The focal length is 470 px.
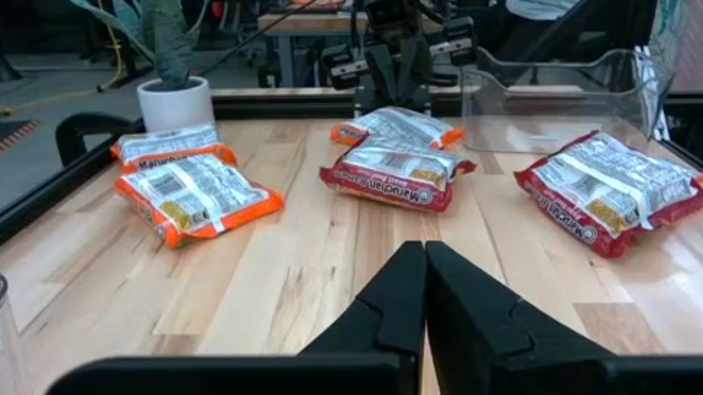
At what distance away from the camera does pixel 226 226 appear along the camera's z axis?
464 mm

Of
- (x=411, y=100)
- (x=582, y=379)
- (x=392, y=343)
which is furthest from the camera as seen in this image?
(x=411, y=100)

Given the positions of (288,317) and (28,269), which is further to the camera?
(28,269)

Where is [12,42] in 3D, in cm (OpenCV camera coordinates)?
(-329.3, -150.9, 466.0)

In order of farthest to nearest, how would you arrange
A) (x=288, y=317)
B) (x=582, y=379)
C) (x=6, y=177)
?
(x=6, y=177)
(x=288, y=317)
(x=582, y=379)

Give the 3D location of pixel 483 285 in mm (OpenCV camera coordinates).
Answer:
(23, 15, 79)

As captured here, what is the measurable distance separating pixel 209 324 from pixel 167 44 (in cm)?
43.5

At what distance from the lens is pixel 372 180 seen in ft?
1.635

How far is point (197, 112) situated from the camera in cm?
69.6

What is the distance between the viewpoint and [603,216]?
410 mm

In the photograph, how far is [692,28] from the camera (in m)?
3.212

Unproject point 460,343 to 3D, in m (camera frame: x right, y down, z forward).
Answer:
(0.017, 0.023, 0.074)

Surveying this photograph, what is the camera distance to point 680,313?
1.114 feet

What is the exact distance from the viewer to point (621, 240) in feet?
1.303

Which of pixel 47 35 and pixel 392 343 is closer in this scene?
pixel 392 343

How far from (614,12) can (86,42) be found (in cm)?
541.8

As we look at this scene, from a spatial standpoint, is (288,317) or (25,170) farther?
(25,170)

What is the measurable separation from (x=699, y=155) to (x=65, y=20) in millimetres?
5587

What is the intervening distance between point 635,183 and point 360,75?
0.389m

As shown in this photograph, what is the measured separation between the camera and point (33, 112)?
373.6 cm

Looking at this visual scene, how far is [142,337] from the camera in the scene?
0.349 m

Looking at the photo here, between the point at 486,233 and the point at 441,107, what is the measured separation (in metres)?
0.332

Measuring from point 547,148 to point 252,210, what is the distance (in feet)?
1.303
